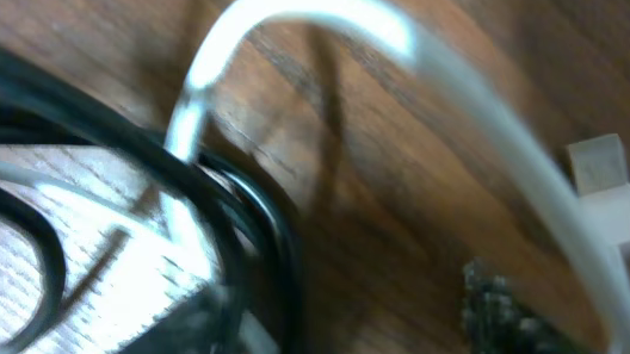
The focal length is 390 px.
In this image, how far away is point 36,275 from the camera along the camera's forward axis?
0.102m

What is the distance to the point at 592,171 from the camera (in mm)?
90

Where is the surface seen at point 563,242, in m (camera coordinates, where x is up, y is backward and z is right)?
(-0.017, -0.093, 0.063)

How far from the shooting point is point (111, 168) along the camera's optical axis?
0.319 ft

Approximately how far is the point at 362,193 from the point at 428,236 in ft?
0.066

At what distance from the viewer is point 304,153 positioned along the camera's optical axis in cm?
9.4

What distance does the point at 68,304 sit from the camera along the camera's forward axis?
0.336 ft

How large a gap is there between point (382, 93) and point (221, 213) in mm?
46

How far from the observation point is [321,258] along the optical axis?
3.83 inches

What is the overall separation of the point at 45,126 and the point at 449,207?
98 mm

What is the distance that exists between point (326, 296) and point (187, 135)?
52mm

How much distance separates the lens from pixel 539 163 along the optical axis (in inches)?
3.56

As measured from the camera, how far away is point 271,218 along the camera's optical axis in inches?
3.73

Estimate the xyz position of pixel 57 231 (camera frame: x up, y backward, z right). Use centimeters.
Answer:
(-1.4, -10.0, -6.4)

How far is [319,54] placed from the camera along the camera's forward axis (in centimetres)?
9.1

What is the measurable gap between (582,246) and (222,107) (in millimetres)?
95

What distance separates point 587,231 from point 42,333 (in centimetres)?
14.2

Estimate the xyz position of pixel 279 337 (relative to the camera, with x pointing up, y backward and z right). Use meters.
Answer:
(-0.042, -0.101, -0.009)
